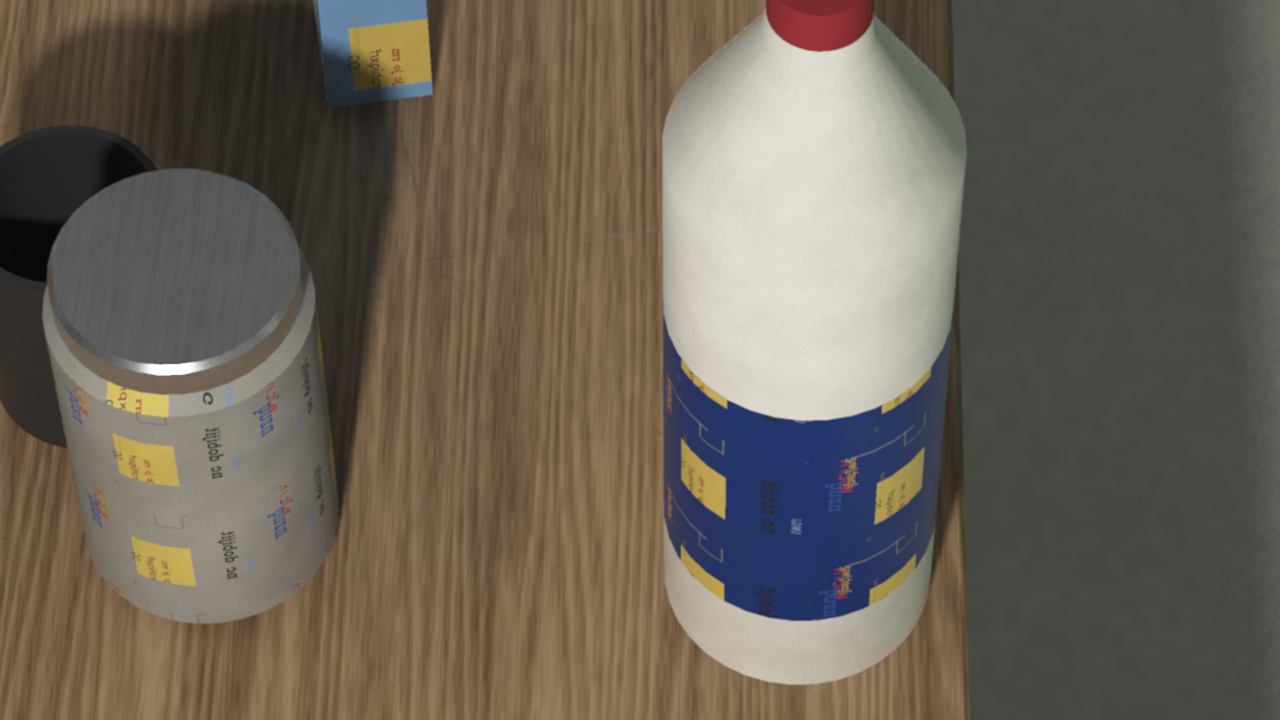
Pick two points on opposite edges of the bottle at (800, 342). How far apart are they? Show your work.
Actual size ≈ 8.6 cm
Edges: (663, 342), (950, 342)
Size in the image = 950 - 663 = 287 px
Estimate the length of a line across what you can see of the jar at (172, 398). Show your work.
Actual size ≈ 8.2 cm
Edges: (62, 417), (323, 374)
Size in the image = sqrt((323 - 62)^2 + (417 - 374)^2) = 265 px
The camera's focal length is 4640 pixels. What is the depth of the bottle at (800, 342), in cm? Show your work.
Distance = focal length * actual size / size in the image = 4640 * 8.6 / 287 = 139.0 cm
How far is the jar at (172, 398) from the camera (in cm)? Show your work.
Distance = focal length * actual size / size in the image = 4640 * 8.2 / 265 = 143.6 cm
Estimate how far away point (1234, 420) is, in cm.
248.0
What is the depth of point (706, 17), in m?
1.662
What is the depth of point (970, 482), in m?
2.459
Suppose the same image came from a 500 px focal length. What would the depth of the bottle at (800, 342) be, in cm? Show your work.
Distance = focal length * actual size / size in the image = 500 * 8.6 / 287 = 15.0 cm
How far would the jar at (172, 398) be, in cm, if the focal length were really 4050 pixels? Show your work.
Distance = focal length * actual size / size in the image = 4050 * 8.2 / 265 = 125.3 cm
